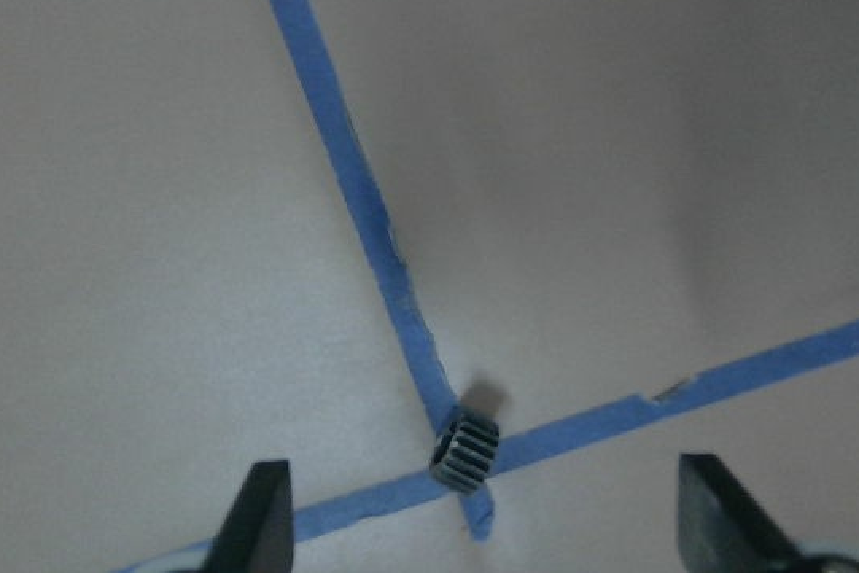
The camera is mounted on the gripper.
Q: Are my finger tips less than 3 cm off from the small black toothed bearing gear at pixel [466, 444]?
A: No
